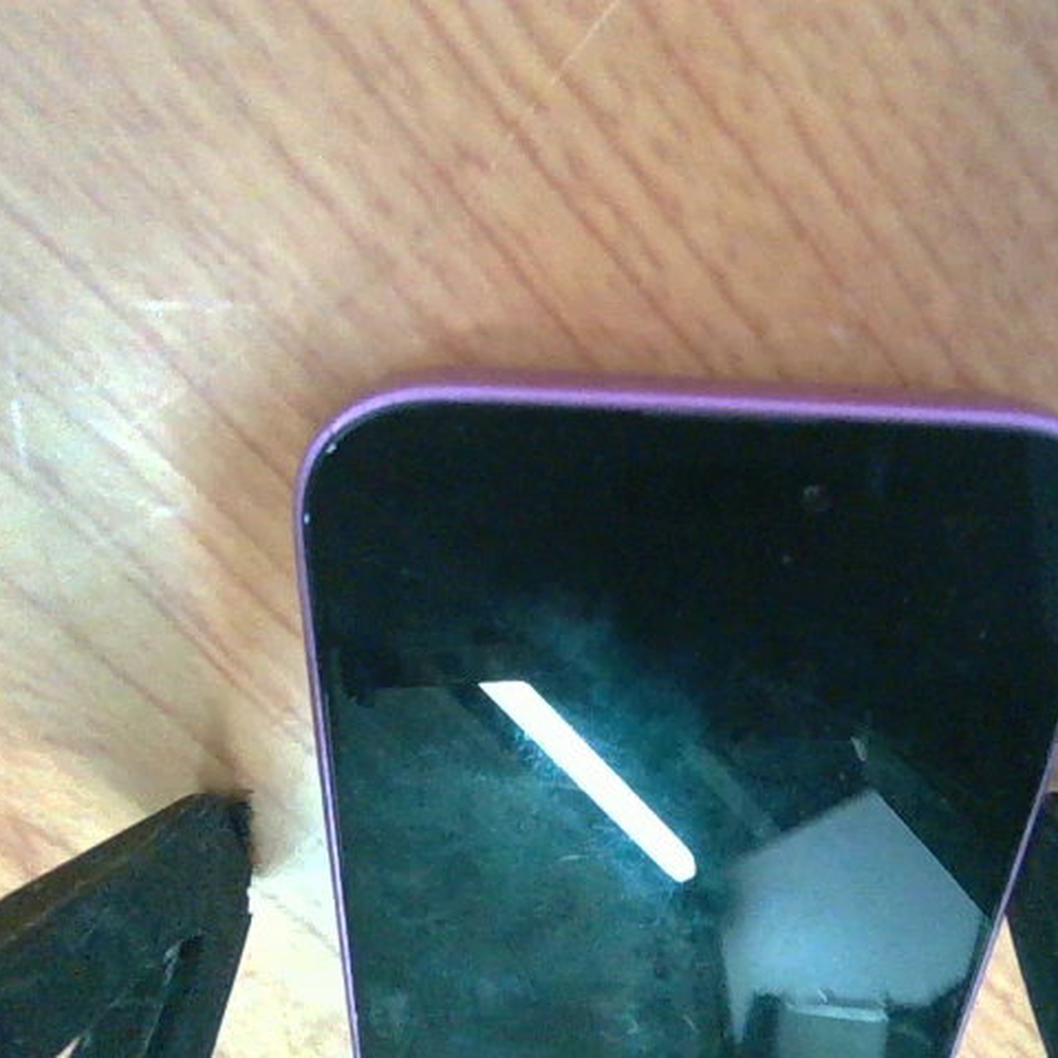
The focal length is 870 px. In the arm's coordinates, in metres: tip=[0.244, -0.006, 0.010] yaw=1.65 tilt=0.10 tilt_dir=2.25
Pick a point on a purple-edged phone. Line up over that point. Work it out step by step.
Purple-edged phone: at (697, 671)
Spot straight below the gripper: (626, 847)
Offset right in the picture ≈ 0.007 m
Offset up in the picture ≈ 0.026 m
Picture right, in the arm's axes = (cos(yaw), sin(yaw)) = (cos(1.65), sin(1.65)) = (-0.079, 0.997)
Picture up, in the arm's axes = (-sin(yaw), cos(yaw)) = (-0.997, -0.079)
Move = offset right × picture right + offset up × picture up = 0.007 × (-0.079, 0.997) + 0.026 × (-0.997, -0.079) = (-0.026, 0.005) m
New position = tip + move = (0.244, -0.006) + (-0.026, 0.005) = (0.218, -0.001) m
Length of the move = √((-0.026)² + 0.005²) = 0.026 m
Lined up before the move (within 0.02 m)? 0.026 ≥ 0.02, so no
